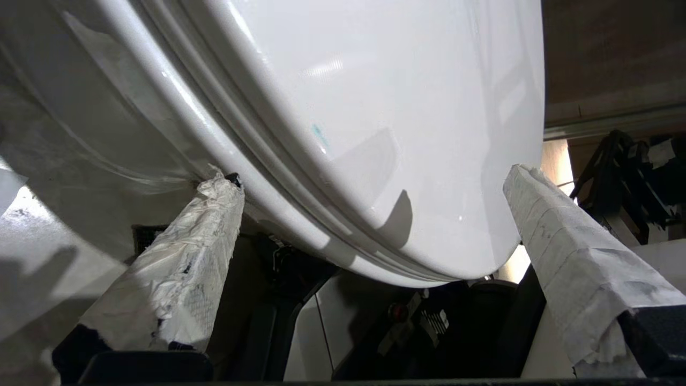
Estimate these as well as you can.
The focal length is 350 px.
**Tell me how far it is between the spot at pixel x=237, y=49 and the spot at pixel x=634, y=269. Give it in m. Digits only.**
0.121

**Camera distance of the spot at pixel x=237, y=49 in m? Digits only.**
0.110

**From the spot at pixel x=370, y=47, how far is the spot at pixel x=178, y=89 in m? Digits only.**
0.079

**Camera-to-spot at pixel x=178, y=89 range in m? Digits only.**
0.126

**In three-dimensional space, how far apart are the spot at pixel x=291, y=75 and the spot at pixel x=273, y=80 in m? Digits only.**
0.008

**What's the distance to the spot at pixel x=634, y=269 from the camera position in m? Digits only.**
0.075

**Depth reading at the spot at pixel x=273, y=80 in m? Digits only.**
0.116

